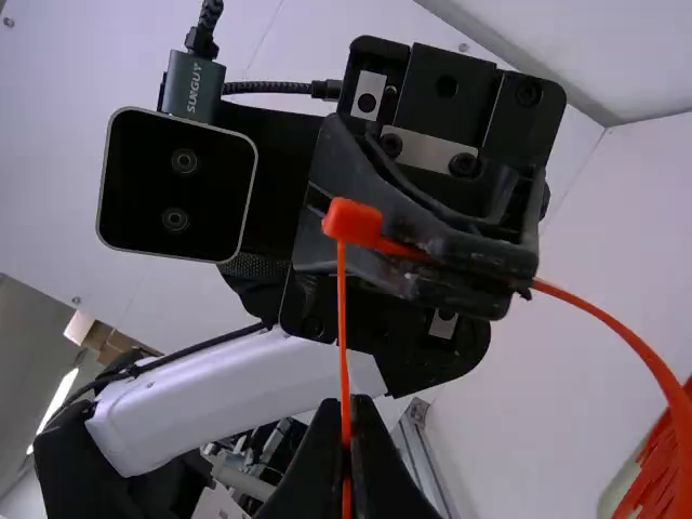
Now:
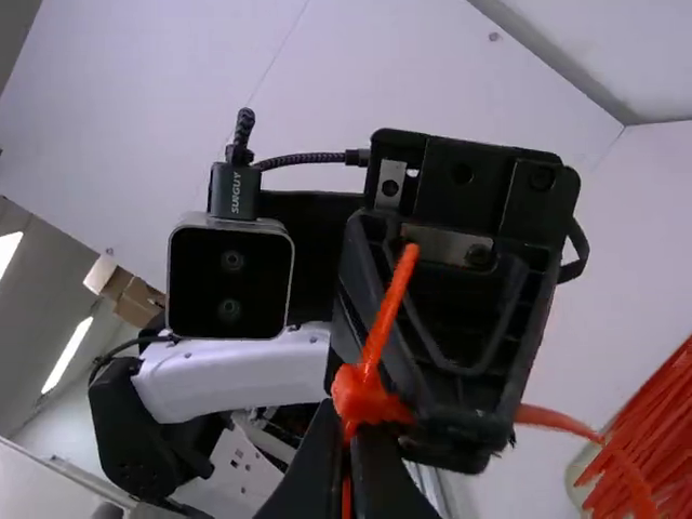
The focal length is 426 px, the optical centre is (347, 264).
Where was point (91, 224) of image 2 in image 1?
[56, 272]
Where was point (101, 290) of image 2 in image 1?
[82, 341]
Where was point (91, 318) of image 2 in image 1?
[76, 369]
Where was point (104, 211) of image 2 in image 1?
[69, 257]
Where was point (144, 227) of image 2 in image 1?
[113, 271]
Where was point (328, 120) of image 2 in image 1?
hidden
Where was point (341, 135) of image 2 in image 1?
hidden
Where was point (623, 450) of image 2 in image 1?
[660, 480]
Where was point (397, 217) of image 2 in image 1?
moved
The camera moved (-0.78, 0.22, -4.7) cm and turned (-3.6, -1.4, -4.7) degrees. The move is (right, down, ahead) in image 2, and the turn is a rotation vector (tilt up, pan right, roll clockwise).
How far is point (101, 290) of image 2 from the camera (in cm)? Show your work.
Same point in image 1: (82, 341)
Lens distortion: small
Corrected for the turn = (82, 341) rotated by (3.6, 1.4, 4.7) degrees = (94, 292)
Disparity in x = 94 - 101 = -7 px, too small to triangulate
Estimated depth ≈ 277.8 cm
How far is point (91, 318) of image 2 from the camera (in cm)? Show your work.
Same point in image 1: (76, 369)
Lens distortion: small
Corrected for the turn = (76, 369) rotated by (3.6, 1.4, 4.7) degrees = (87, 318)
Disparity in x = 87 - 91 = -4 px, too small to triangulate
Estimated depth ≈ 433.6 cm
